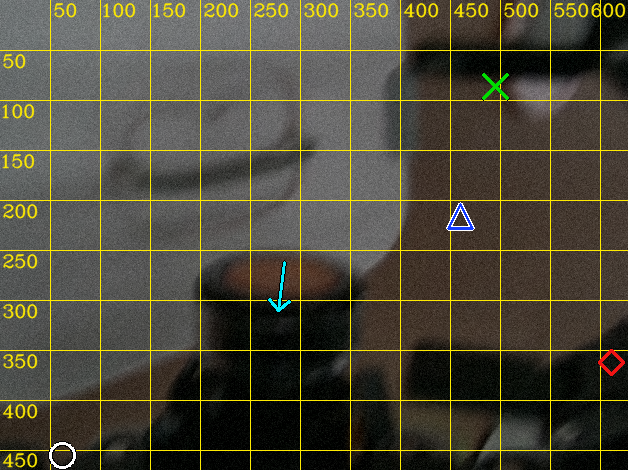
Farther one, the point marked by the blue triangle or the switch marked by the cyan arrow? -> point marked by the blue triangle
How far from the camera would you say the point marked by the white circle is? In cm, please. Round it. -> 49
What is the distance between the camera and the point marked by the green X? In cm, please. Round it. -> 74
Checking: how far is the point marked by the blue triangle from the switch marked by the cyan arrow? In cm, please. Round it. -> 66
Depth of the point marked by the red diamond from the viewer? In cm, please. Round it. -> 18
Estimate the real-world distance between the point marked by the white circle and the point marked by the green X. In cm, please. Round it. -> 62
